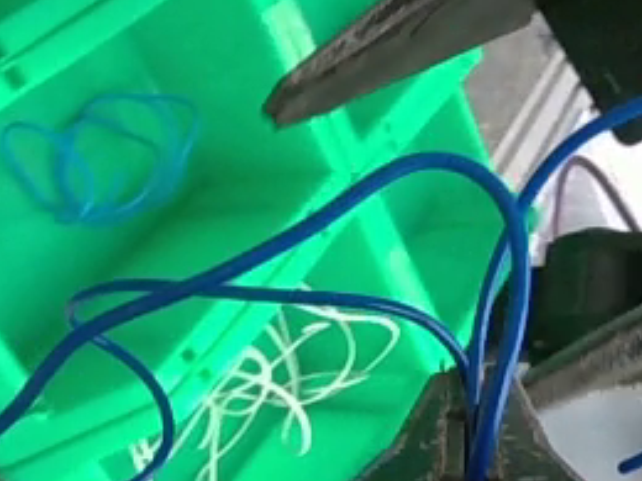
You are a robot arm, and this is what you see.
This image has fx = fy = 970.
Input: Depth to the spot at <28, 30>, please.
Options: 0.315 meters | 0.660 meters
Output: 0.315 meters
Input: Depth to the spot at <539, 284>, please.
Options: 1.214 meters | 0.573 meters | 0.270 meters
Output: 0.573 meters
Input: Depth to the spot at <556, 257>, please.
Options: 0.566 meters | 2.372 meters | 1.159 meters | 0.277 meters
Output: 0.566 meters
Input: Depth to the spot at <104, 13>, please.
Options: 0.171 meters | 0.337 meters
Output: 0.337 meters
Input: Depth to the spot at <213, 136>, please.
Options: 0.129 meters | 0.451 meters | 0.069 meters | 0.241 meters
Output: 0.451 meters
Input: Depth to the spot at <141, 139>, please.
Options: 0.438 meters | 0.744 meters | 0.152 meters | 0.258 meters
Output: 0.438 meters
